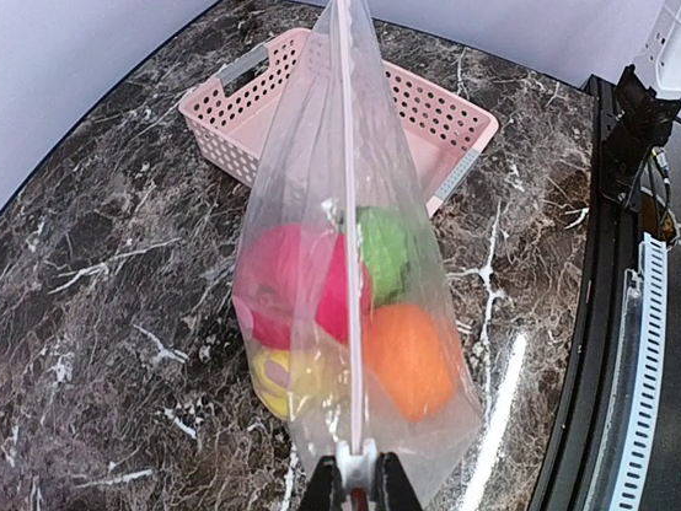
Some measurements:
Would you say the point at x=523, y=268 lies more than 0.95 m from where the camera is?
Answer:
no
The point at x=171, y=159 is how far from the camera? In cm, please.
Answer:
48.9 cm
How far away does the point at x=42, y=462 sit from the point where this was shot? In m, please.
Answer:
0.307 m
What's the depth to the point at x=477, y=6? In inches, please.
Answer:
24.7 in
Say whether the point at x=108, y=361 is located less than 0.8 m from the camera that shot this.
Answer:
yes
